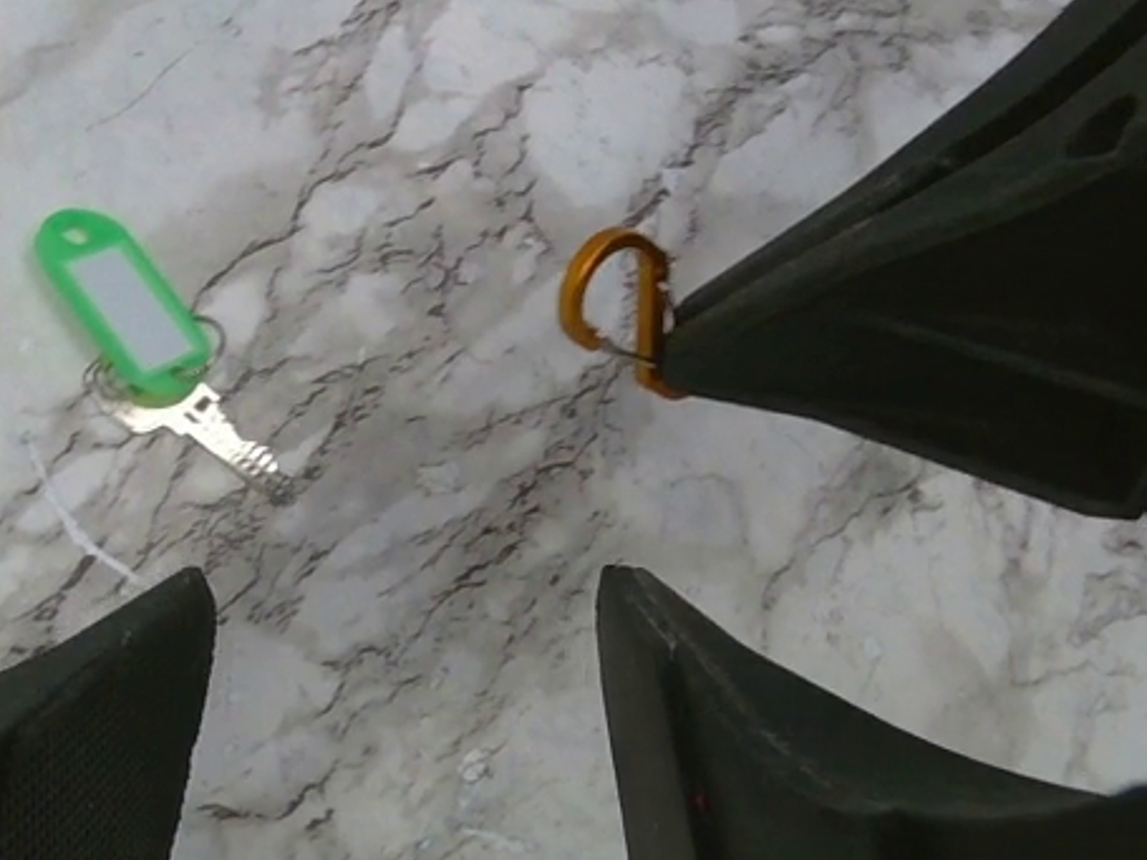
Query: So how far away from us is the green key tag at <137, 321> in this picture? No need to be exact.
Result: 21 cm
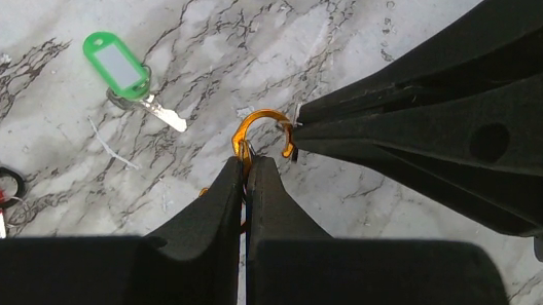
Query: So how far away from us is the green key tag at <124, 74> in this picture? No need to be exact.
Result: 24 cm
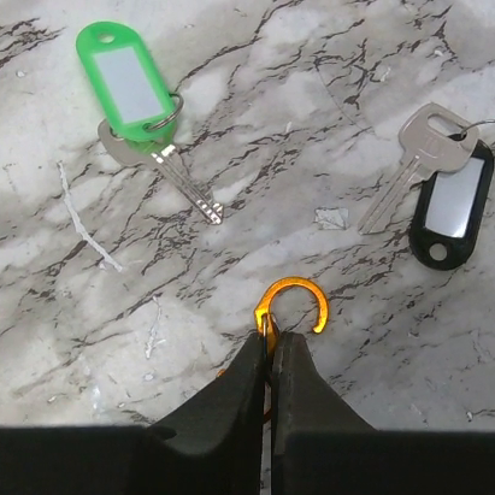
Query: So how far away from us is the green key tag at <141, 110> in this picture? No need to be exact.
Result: 15 cm
